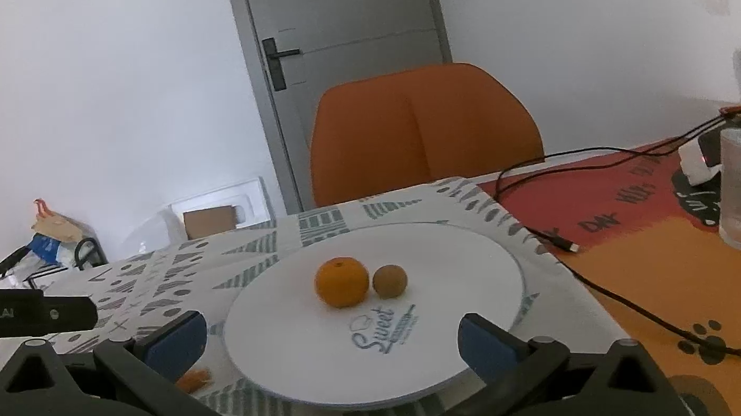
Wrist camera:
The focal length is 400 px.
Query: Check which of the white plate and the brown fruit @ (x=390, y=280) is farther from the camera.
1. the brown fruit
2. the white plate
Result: 1. the brown fruit
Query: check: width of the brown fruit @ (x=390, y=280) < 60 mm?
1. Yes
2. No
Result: 1. Yes
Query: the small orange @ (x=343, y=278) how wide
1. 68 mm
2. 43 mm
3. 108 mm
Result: 2. 43 mm
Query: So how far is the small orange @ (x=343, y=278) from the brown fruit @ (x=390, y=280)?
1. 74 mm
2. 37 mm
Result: 2. 37 mm
